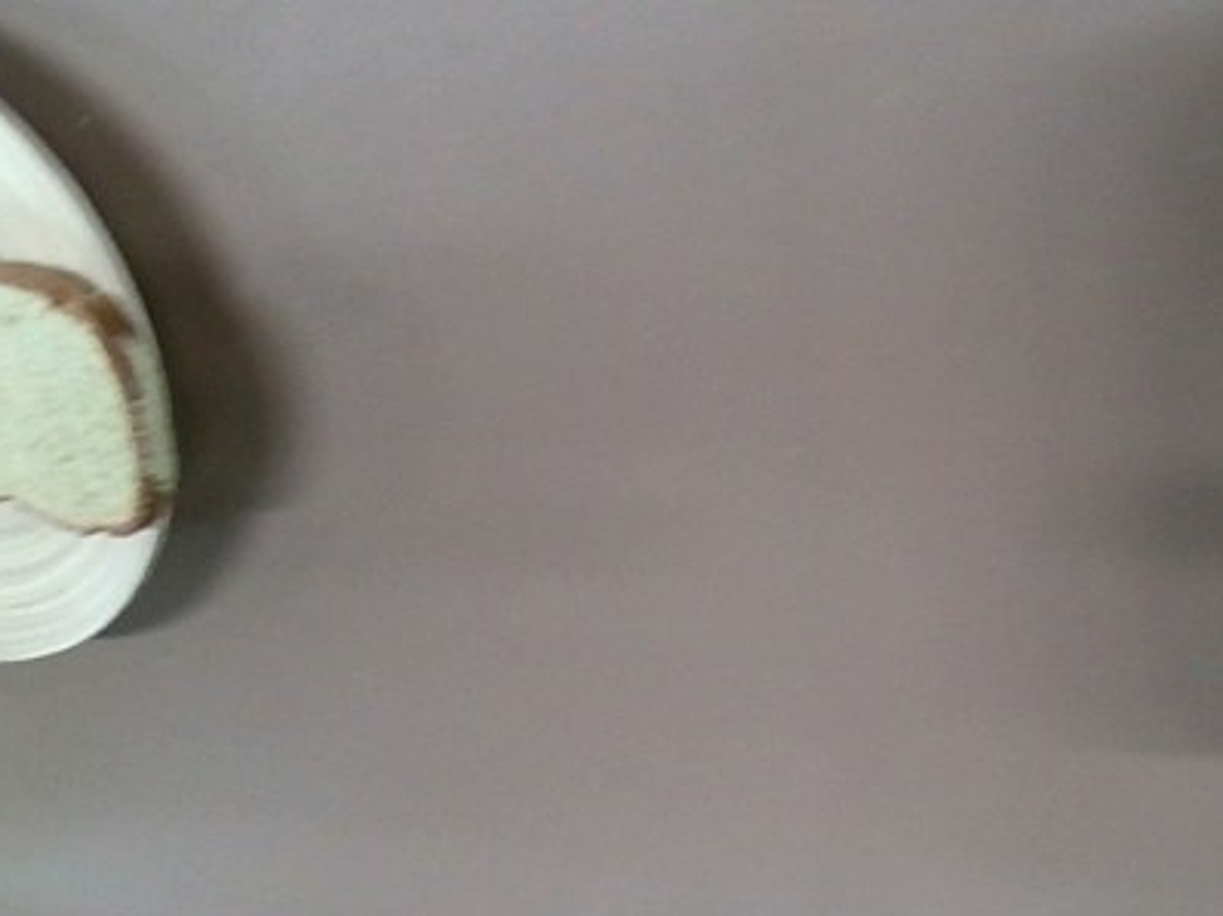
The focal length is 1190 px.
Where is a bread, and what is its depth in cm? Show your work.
Pixel: (38, 364)
Edge pixels: (10, 262), (86, 532)
Span in pixels = sqrt((86 - 10)^2 + (532 - 262)^2) = 280 px
Actual span: about 11.1 cm
Distance from the camera = focal length * actual span / span in pixels = 1190 * 11.1 / 280 = 47.2 cm
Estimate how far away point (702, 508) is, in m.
0.483
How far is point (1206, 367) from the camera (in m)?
0.409
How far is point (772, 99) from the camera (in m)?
0.408
